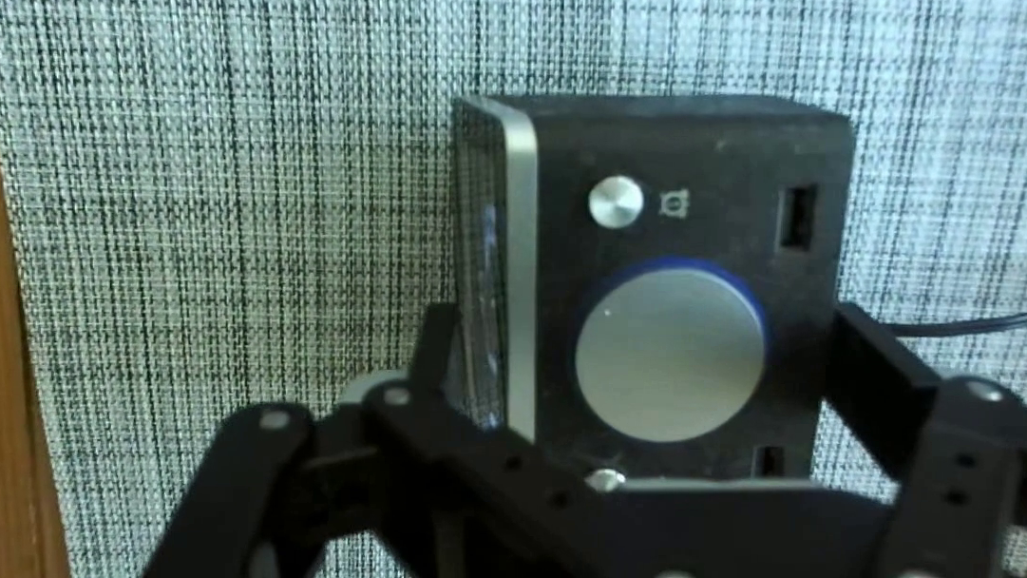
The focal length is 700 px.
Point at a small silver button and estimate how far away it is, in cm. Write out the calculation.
Position in the image: (618, 199)
Edges: (588, 202), (643, 202)
Size in the image = 643 - 588 = 55 px
Physical size ≈ 1.1 cm
Depth = focal length · physical size / size in the image = 700 · 1.1 / 55 = 14.0 cm
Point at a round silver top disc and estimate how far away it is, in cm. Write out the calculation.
Position in the image: (669, 353)
Edges: (576, 370), (763, 339)
Size in the image = √((763 - 576)² + (370 - 339)²) = 190 px
Physical size ≈ 3.9 cm
Depth = focal length · physical size / size in the image = 700 · 3.9 / 190 = 14.4 cm
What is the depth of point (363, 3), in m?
0.182
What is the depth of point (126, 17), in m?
0.180
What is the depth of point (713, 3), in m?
0.186
